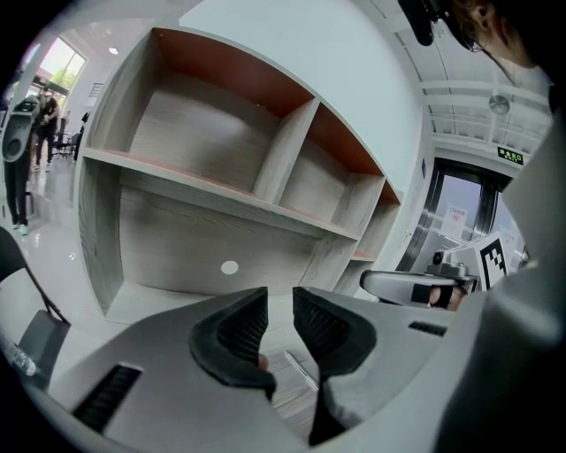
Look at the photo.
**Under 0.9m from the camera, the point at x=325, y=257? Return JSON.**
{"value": true}

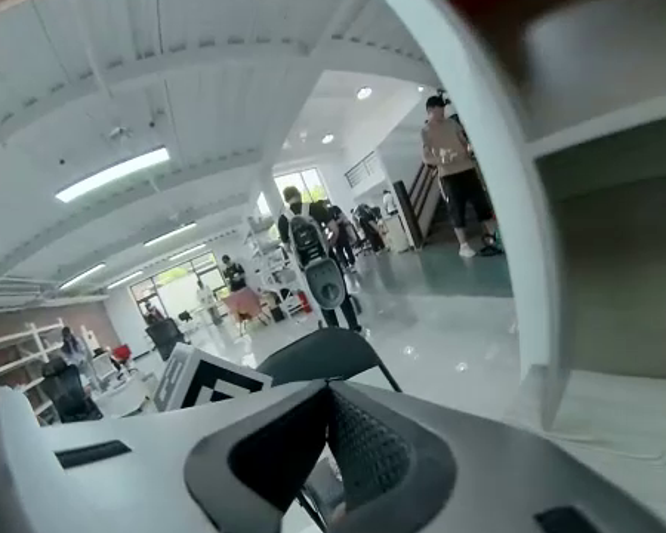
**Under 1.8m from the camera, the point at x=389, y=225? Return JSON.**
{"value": false}

